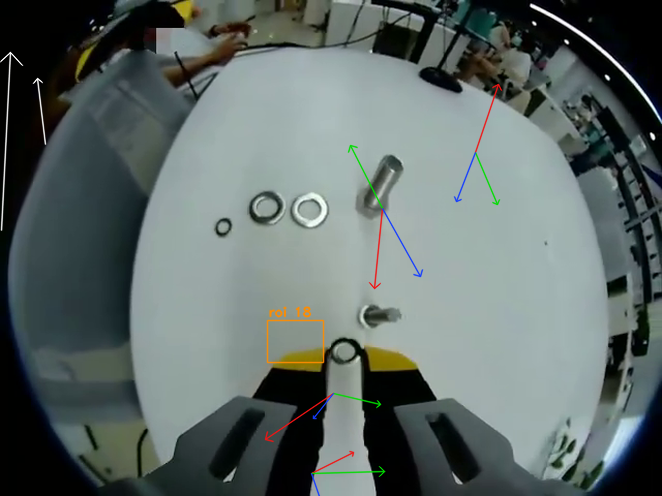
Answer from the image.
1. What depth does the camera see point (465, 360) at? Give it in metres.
0.178
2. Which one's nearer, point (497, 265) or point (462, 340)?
point (462, 340)
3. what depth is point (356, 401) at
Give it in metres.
0.156
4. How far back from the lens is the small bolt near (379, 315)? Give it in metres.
0.144
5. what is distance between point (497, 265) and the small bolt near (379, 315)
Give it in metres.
0.183
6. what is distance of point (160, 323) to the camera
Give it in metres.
0.149
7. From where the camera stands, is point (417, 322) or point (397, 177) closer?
point (397, 177)
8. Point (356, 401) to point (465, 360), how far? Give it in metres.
0.119
